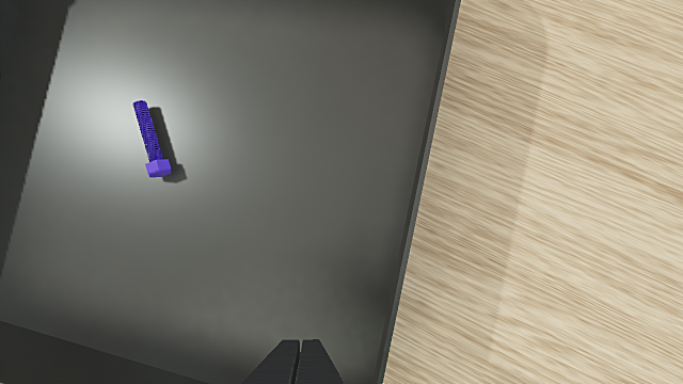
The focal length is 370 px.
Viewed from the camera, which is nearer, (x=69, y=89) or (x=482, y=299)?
(x=482, y=299)

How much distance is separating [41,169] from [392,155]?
0.221 meters

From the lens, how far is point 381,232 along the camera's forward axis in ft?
0.671

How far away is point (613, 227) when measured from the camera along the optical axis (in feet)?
0.630

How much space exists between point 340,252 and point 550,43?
0.532ft

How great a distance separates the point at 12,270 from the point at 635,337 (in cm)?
35.9

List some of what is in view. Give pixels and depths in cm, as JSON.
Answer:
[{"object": "bin", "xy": [240, 196], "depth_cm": 21.7}, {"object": "bolt", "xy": [151, 142], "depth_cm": 21.7}]

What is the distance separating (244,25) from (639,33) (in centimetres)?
21.9

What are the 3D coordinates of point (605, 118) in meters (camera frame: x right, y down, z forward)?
(0.140, -0.039, 0.196)

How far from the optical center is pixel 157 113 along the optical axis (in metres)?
0.228

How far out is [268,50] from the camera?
0.726ft

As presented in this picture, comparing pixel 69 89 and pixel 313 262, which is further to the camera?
pixel 69 89

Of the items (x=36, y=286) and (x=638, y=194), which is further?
(x=36, y=286)

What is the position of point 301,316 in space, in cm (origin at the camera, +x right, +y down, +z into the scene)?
(-2.2, 6.9, 20.7)

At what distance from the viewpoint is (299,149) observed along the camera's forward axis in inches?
8.43

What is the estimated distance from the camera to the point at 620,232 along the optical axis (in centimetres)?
19.1

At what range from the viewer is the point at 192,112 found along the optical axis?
0.737 ft

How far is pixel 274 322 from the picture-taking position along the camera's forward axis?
20.8 cm
